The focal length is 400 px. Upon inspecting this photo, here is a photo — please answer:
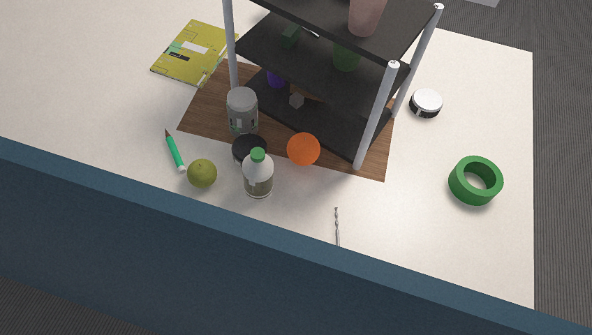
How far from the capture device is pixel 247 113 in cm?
90.9

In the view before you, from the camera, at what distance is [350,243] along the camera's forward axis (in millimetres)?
870

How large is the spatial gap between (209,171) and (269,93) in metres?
0.300

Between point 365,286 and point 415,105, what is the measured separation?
0.809 meters

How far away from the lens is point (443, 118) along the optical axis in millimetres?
1077

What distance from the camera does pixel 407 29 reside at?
0.740 metres

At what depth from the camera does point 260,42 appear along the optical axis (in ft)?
3.050

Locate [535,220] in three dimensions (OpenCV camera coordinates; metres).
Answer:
(1.024, 0.225, 1.702)

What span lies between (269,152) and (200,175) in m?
0.188

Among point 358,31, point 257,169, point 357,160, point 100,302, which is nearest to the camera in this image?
point 358,31

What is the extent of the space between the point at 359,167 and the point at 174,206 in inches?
26.54

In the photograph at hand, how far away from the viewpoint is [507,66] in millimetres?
1202

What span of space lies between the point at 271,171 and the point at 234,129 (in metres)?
0.194

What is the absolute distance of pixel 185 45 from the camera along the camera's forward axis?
3.756 feet

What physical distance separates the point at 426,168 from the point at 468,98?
290 mm

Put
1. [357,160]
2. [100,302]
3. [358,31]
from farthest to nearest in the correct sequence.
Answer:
[100,302] → [357,160] → [358,31]

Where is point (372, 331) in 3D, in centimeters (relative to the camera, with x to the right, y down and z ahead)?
(8.6, 18.4, 44.8)

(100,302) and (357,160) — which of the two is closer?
(357,160)

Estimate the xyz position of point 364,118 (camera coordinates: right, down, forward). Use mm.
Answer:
(144, -101, 833)

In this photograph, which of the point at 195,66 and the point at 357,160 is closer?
the point at 357,160

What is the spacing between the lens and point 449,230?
90.2cm

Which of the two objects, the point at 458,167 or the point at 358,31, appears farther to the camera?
the point at 458,167

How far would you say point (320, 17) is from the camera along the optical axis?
2.434 feet
